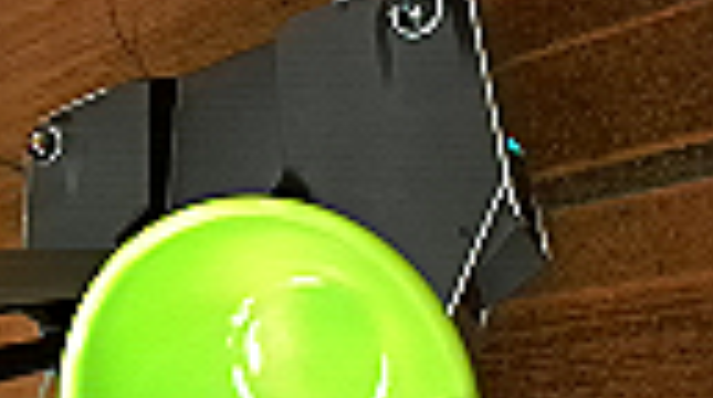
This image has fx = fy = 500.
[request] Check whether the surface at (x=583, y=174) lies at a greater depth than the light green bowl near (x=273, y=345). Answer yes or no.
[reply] yes
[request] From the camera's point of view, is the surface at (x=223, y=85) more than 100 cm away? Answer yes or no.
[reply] no
